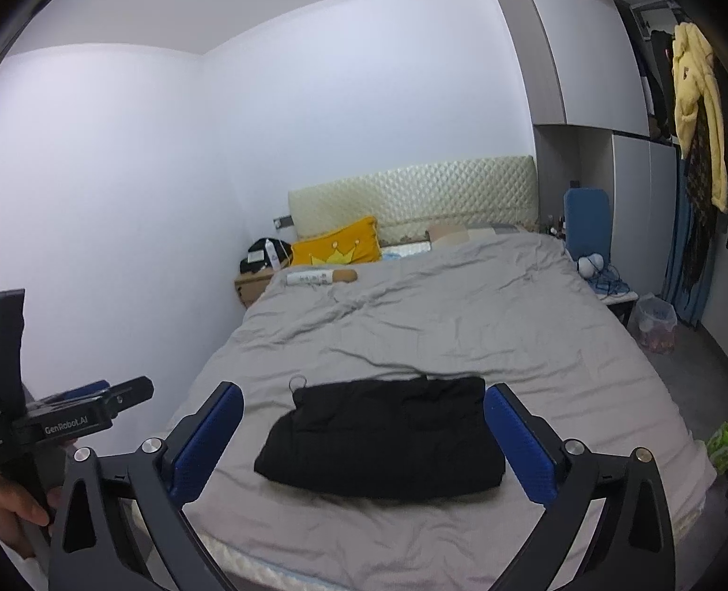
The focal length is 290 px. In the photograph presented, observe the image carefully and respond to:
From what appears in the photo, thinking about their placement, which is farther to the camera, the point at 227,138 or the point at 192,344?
the point at 227,138

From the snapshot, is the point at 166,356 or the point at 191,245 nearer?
the point at 166,356

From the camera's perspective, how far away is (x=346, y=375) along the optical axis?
947 mm

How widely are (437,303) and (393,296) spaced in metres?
0.224

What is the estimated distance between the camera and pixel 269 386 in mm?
926

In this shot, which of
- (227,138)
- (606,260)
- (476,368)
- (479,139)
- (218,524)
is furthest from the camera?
(227,138)

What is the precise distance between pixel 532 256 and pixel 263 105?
207.4 centimetres

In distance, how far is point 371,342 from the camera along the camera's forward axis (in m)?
1.075

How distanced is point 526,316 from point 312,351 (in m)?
0.846

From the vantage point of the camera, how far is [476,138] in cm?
162.1

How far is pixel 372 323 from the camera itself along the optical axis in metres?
1.185

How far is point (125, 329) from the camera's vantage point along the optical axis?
1064 mm

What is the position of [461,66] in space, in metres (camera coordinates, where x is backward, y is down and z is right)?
(-1.386, -1.525, 0.645)

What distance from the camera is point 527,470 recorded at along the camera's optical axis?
0.225ft

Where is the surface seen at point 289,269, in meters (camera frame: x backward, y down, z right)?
(-1.798, -0.169, -0.473)

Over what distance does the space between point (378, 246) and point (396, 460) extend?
150.9cm

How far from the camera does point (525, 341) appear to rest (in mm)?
869

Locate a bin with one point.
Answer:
[654,323]
